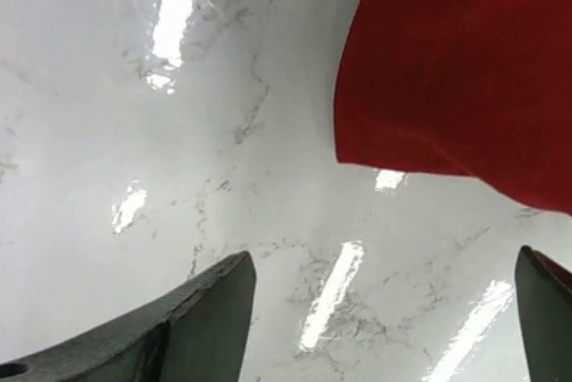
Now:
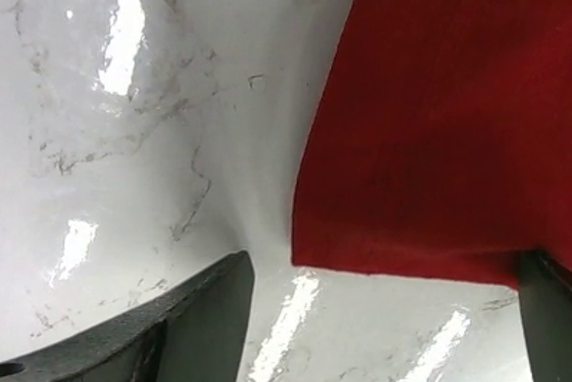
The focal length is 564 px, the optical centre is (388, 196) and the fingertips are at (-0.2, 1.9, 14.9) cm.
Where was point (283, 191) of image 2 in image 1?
[329, 96]
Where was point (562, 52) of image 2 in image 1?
out of view
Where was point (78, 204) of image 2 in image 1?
[154, 108]
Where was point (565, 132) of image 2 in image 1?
out of view
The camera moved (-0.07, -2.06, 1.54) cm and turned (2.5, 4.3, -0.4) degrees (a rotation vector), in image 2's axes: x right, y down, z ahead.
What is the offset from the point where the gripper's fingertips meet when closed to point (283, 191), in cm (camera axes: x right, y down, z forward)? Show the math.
In image 1: (329, 96)
Lens distortion: small
Without the rotation = (329, 96) rotated by (-2.5, -4.3, 0.4) degrees = (287, 120)
Disparity in y = 120 - 191 = -71 px
Pixels from centre = 120 - 196 = -76 px
Depth = (focal length * move down - pixels from centre * move ahead) / disparity = (564 * (-2.06) - (-76) * 1.54) / (-71) = (-1161.84 - (-117.04)) / (-71) = -1044.8 / (-71) = 14.7 cm
Right of the camera = (x - centre x) * depth / focal length = (283 - 388) * 14.7 / 564 = -2.7 cm
Down from the camera = (y - centre y) * depth / focal length = (191 - 196) * 14.7 / 564 = -0.1 cm
Offset = (right, down, depth) - fingertips = (-2.7, -0.1, 14.7) - (-0.2, 1.9, 14.9) = (-2.5, -2.0, -0.2) cm
Between the fingers? maybe
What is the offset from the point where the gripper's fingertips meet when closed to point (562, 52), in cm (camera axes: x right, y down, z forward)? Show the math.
In image 1: out of view, so can't triangulate
Depth by eye: about 13.0 cm
Right of the camera = (x - centre x) * depth / focal length = (562 - 388) * 13.0 / 564 = 4.0 cm
Down from the camera = (y - centre y) * depth / focal length = (52 - 196) * 13.0 / 564 = -3.3 cm
Offset = (right, down, depth) - fingertips = (4.0, -3.3, 13.0) - (-0.2, 1.9, 14.9) = (4.2, -5.2, -1.9) cm
Between the fingers? no
